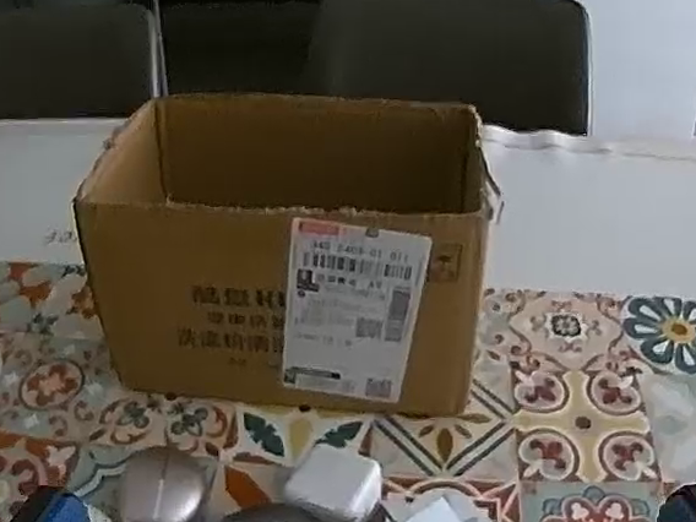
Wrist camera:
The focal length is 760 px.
Question: one word, left or right: which side of the silver mouse is the white charger cube near column 337, row 483 on in the picture?
Answer: right

Question: Quick check: is the white charger cube near column 337, row 483 less than 3.7 inches wide?
Answer: yes

